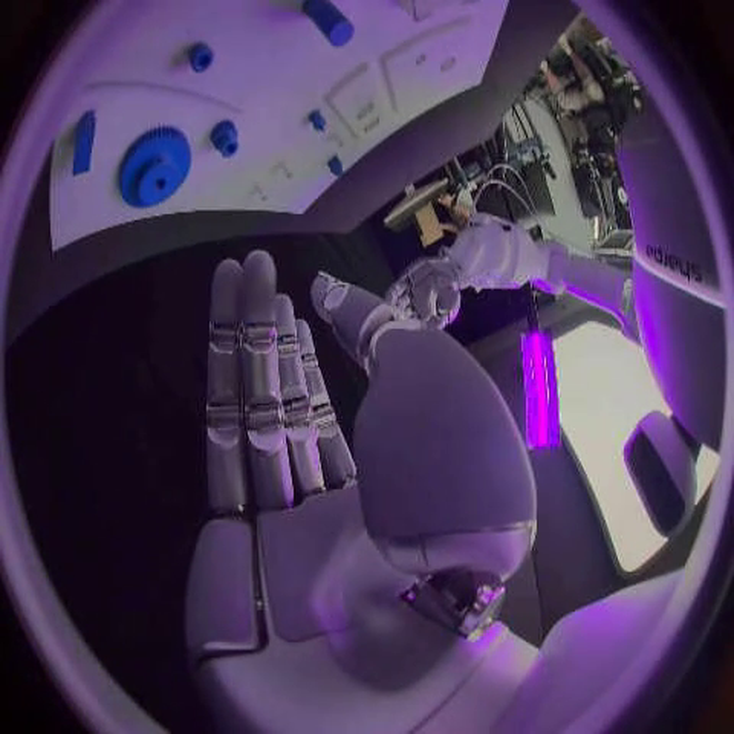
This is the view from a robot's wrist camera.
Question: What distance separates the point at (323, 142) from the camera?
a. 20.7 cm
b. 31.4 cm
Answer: a. 20.7 cm

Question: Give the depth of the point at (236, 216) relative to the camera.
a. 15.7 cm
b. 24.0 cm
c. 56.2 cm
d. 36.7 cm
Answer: b. 24.0 cm

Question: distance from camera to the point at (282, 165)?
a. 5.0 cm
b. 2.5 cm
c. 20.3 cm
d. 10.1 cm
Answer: c. 20.3 cm

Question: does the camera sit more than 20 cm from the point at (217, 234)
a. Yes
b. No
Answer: a. Yes

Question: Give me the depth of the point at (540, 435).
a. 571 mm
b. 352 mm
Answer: a. 571 mm

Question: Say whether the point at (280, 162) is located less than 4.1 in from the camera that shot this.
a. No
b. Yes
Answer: a. No

